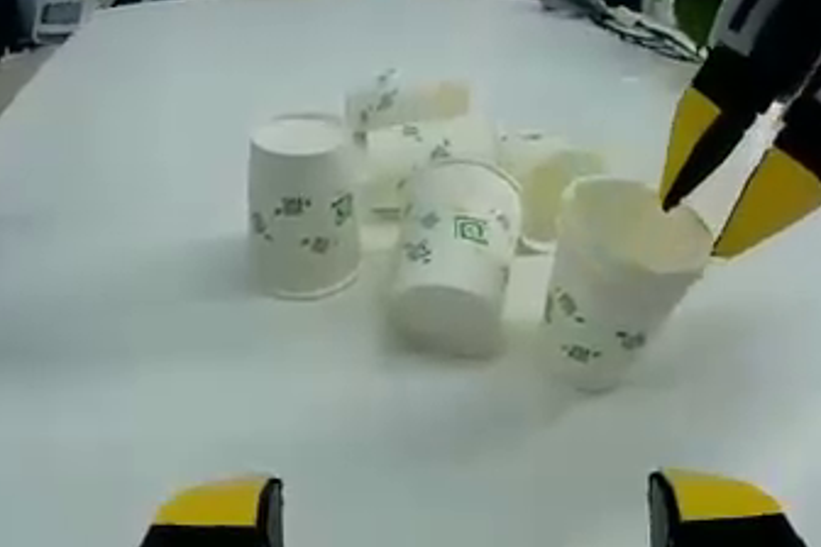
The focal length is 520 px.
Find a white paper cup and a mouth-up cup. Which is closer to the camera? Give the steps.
White paper cup: at (306, 247), depth ~ 26.3 cm
Mouth-up cup: at (387, 101), depth ~ 39.7 cm
Compare the depths: 26.3 < 39.7
Closer to the camera: white paper cup
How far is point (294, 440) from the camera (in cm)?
20.7
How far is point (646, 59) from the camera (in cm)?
87.1
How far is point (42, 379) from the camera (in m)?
0.195
